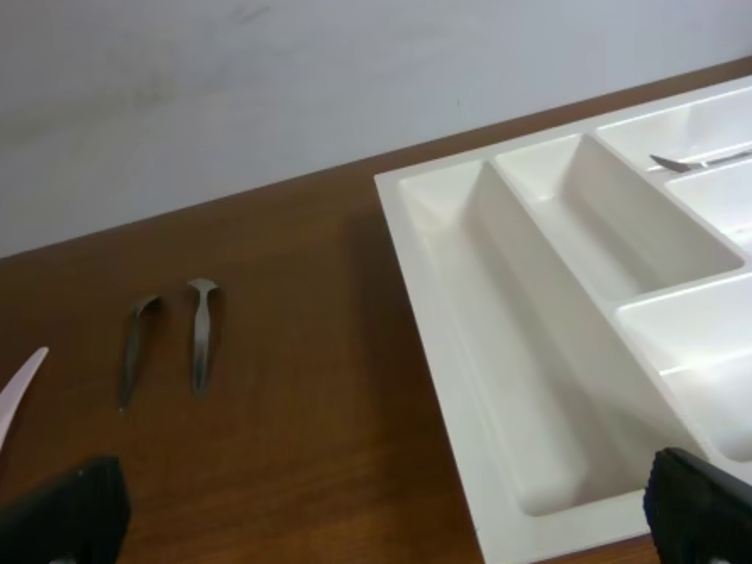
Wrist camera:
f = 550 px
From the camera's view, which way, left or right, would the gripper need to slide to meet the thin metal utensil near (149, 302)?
left

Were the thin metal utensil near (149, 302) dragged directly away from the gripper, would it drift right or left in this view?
left

